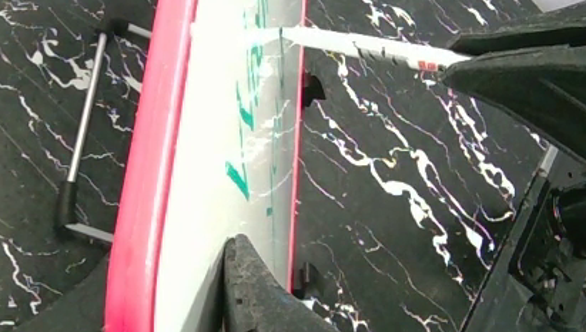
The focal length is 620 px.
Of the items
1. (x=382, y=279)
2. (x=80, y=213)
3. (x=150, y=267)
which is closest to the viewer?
(x=150, y=267)

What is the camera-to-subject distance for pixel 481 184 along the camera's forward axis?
0.563 m

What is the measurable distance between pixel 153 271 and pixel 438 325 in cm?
41.7

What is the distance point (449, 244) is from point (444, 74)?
0.248 meters

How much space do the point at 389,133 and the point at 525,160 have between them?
17.2cm

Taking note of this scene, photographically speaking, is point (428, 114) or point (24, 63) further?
point (428, 114)

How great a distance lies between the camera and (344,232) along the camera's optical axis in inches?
17.64

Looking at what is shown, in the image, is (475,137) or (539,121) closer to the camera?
(539,121)

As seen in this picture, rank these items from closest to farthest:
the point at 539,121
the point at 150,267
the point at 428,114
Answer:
the point at 150,267, the point at 539,121, the point at 428,114

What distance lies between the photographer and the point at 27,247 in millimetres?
311

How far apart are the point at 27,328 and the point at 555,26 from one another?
0.786 ft

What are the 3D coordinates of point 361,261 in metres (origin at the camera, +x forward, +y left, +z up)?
(0.448, -0.046, -0.068)

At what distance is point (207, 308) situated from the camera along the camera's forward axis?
0.116m

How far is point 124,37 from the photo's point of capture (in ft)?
1.304

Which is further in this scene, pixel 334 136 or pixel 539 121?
pixel 334 136

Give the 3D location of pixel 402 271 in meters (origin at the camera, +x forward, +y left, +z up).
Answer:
(0.469, -0.078, -0.077)

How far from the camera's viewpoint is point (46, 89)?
0.350 metres

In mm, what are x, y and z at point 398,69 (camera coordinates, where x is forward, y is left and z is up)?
(558, -89, 84)

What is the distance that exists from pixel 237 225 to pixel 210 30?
5.3cm

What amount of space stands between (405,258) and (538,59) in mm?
245

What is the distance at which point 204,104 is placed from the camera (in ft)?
0.358

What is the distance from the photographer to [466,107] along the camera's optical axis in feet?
1.950

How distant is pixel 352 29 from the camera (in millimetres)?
541
